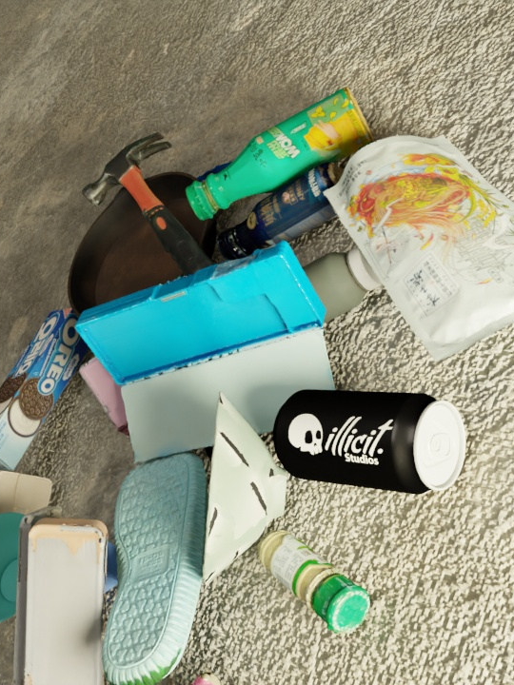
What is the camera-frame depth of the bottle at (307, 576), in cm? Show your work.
Opposite edges: (268, 535), (361, 623)
True span across the line of sight ≈ 10.7 cm
Apparent span = √((361 - 268)² + (623 - 535)²) = 128 px
Focal length ≈ 870 px
Distance from the camera = focal length × true span / apparent span = 870 × 10.7 / 128 = 72.7 cm
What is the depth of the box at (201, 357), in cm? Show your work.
Opposite edges: (116, 383), (326, 310)
True span across the line of sight ≈ 22.1 cm
Apparent span = √((326 - 116)² + (383 - 310)²) = 222 px
Distance from the camera = focal length × true span / apparent span = 870 × 22.1 / 222 = 86.6 cm
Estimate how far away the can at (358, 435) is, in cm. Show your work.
Opposite edges: (273, 435), (466, 447)
True span across the line of sight ≈ 16.1 cm
Apparent span = √((466 - 273)² + (447 - 435)²) = 193 px
Distance from the camera = focal length × true span / apparent span = 870 × 16.1 / 193 = 72.6 cm
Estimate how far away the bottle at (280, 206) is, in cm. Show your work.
Opposite edges: (216, 245), (341, 172)
True span across the line of sight ≈ 15.8 cm
Apparent span = √((341 - 216)² + (245 - 172)²) = 145 px
Distance from the camera = focal length × true span / apparent span = 870 × 15.8 / 145 = 94.8 cm
